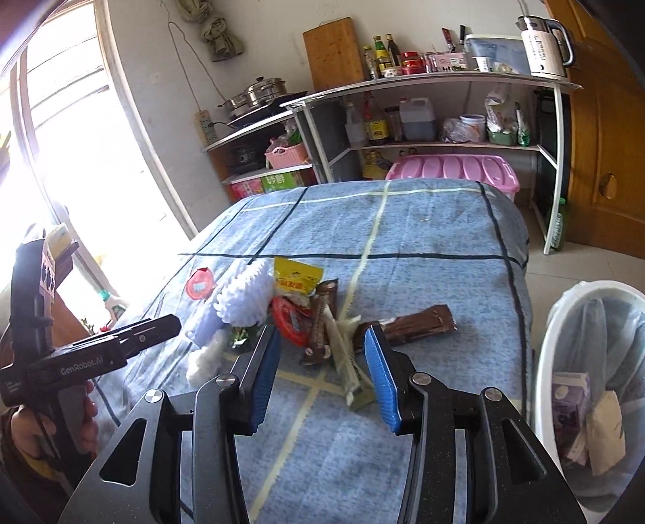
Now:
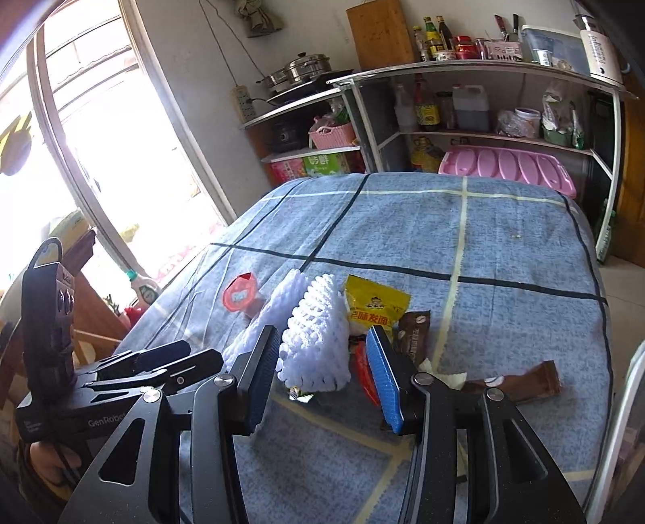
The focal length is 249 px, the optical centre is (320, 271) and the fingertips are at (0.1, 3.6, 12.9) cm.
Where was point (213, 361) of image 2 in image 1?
[171, 324]
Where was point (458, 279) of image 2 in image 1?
[367, 257]
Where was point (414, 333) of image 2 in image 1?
[325, 295]
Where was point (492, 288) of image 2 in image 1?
[395, 259]
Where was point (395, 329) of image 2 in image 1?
[311, 294]
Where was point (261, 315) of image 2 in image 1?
[213, 294]
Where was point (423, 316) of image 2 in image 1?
[332, 282]
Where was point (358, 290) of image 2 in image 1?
[283, 267]
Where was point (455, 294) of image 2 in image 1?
[363, 266]
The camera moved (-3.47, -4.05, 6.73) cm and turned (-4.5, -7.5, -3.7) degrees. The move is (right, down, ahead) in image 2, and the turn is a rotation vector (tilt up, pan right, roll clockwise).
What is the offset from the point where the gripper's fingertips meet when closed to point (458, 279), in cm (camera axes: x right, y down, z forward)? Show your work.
Match in image 1: (367, 257)
Lens distortion: too large to triangulate
Depth ≈ 20.1 cm
Right of the camera ≈ 12.5 cm
Down from the camera ≈ 0.7 cm
From the fingertips = (right, down, depth) − fingertips = (12.5, 0.7, 20.1) − (0.1, 3.6, 12.9) = (12.4, -2.9, 7.2) cm
Between the fingers? no
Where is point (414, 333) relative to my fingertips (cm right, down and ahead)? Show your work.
Match in image 1: (325, 295)
Lens distortion: too large to triangulate
Depth ≈ 17.2 cm
Right of the camera ≈ 7.0 cm
Down from the camera ≈ 4.6 cm
From the fingertips = (right, down, depth) − fingertips = (7.0, 4.6, 17.2) − (0.1, 3.6, 12.9) = (6.9, 1.0, 4.3) cm
Between the fingers? no
